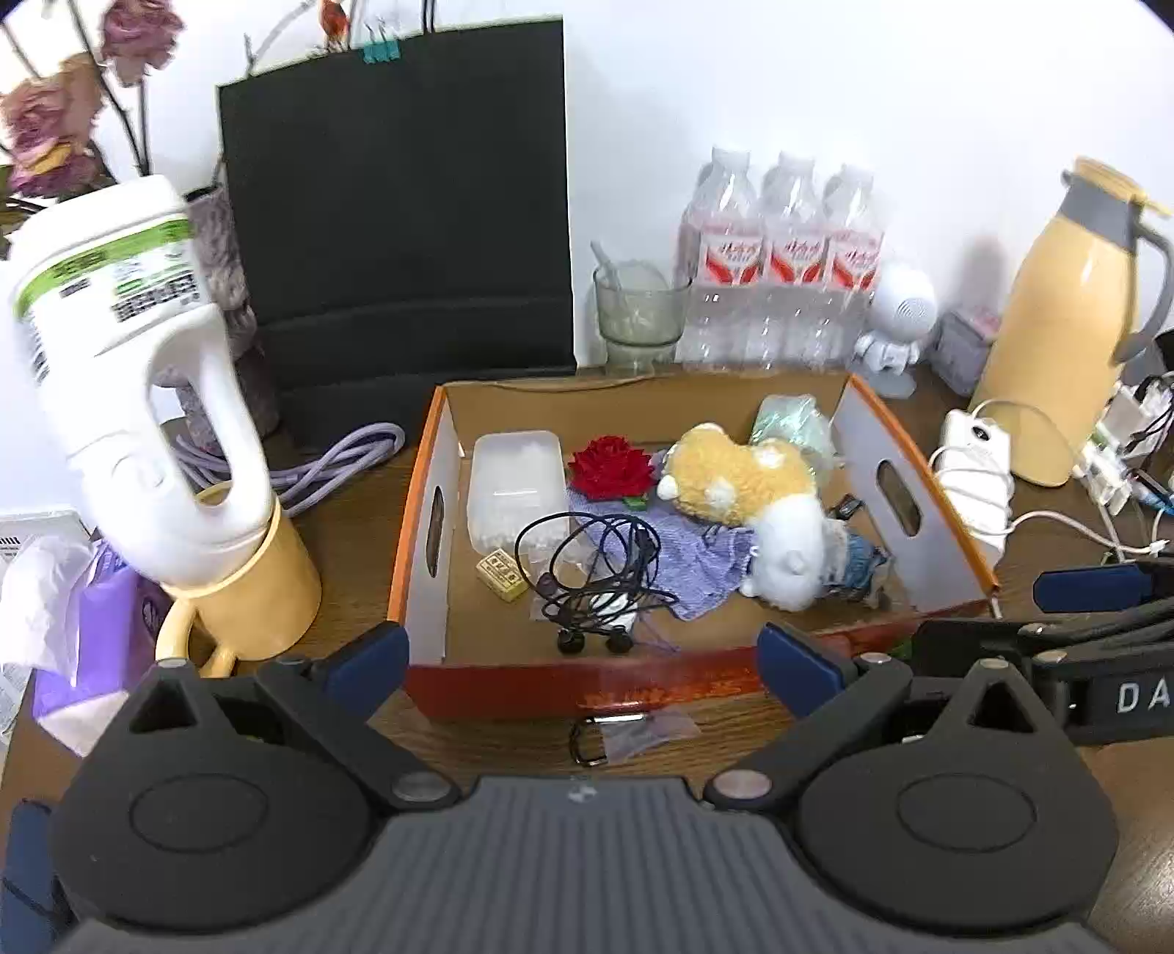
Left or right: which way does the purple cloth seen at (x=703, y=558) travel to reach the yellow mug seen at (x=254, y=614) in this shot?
Left.

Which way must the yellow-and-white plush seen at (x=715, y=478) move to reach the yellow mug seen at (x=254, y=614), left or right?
Left.

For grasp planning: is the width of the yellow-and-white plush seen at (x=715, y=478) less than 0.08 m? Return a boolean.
True

